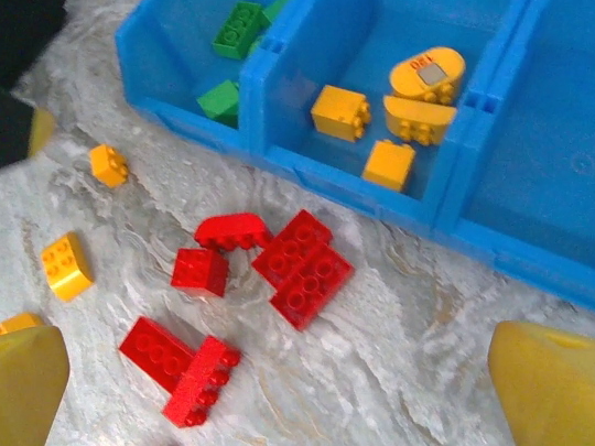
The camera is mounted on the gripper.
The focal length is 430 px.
If we keep only the pixel columns to the right of the stray orange brick located at <110, 170>'s center, is the red lego located at <303, 231>'s center kept?
yes

Going by the picture, should the stray orange brick located at <110, 170> be shifted right or left to make it less off-centre?
right

